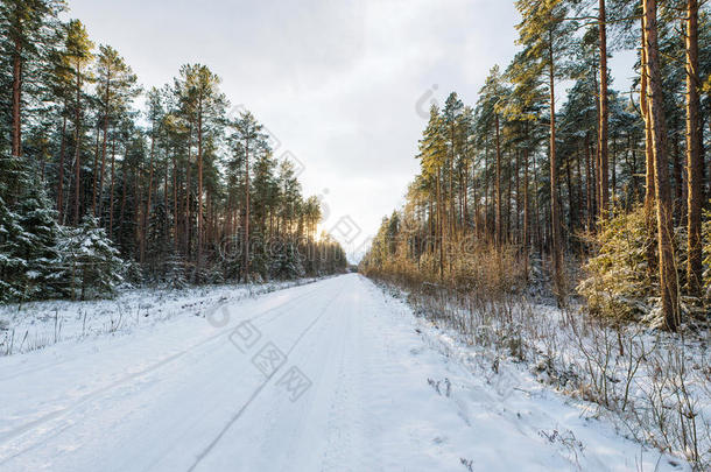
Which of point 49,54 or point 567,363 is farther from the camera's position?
point 49,54

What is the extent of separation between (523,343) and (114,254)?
17.3m

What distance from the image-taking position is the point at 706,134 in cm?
1367

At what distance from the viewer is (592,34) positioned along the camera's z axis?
9867 mm

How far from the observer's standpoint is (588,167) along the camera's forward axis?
17.7m

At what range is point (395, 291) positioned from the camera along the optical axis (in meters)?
17.2

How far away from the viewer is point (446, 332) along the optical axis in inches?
268

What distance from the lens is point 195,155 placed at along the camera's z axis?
1995cm

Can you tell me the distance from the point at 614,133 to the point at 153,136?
114 ft

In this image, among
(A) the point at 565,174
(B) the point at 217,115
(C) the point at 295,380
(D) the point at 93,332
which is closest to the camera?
(C) the point at 295,380

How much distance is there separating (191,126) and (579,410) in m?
22.4

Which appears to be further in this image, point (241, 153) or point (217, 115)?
point (241, 153)

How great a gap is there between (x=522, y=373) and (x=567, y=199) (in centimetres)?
3811

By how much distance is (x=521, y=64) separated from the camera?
1132 centimetres

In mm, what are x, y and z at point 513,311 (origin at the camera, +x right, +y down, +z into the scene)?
(5389, 2585, 8453)

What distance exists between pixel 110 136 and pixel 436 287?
966 inches

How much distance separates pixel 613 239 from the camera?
6.79m

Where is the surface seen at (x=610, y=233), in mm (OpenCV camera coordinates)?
(7662, -70, 7453)

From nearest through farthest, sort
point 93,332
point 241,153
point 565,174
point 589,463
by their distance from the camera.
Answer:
point 589,463, point 93,332, point 241,153, point 565,174

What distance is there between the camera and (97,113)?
54.2ft

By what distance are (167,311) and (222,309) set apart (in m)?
1.91

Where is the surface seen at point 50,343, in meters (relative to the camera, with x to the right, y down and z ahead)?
(-6.23, 2.19, 5.06)
